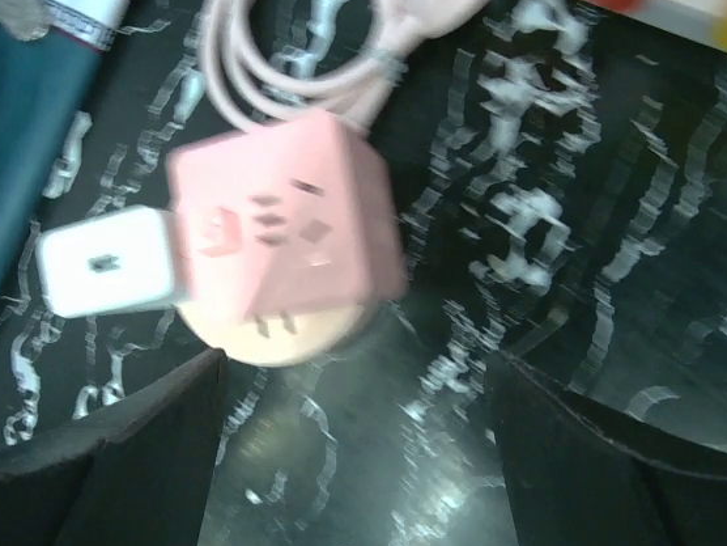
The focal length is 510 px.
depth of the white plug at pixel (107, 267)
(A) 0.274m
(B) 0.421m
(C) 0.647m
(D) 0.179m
D
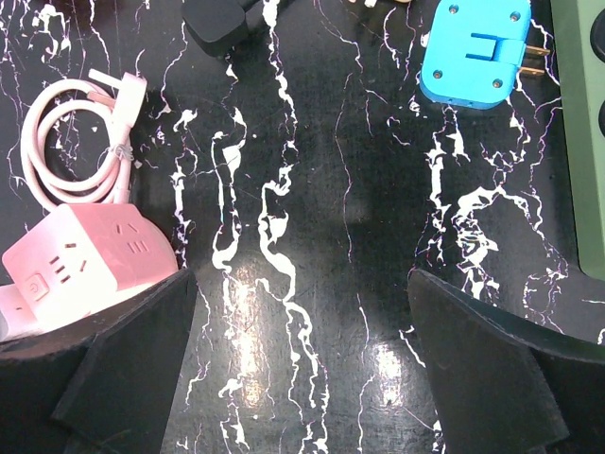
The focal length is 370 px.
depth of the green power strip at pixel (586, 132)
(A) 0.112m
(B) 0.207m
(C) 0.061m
B
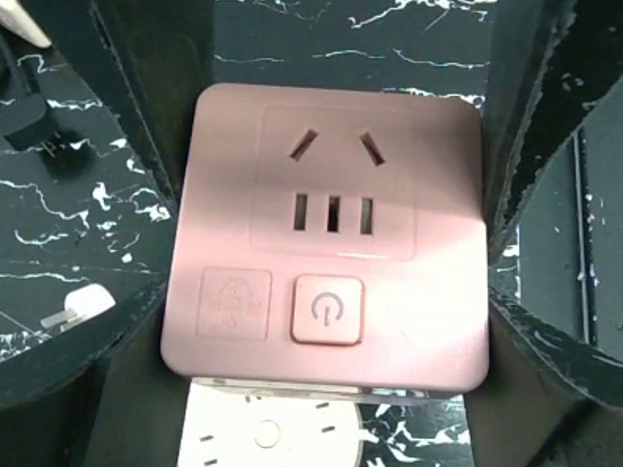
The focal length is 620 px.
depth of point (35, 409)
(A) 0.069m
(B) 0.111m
A
